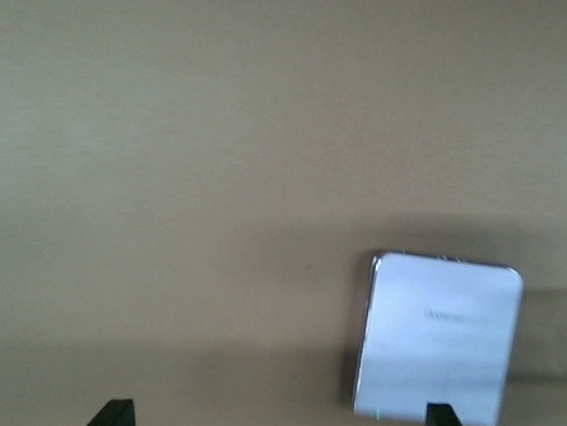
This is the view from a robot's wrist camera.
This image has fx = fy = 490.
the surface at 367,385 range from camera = 24.7 centimeters
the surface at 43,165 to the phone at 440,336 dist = 22.1 centimeters
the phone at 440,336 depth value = 24.5 centimeters
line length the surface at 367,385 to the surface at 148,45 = 20.6 centimeters
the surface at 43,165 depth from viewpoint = 26.0 centimeters
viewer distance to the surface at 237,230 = 26.1 centimeters
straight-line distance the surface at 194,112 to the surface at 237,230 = 6.4 centimeters
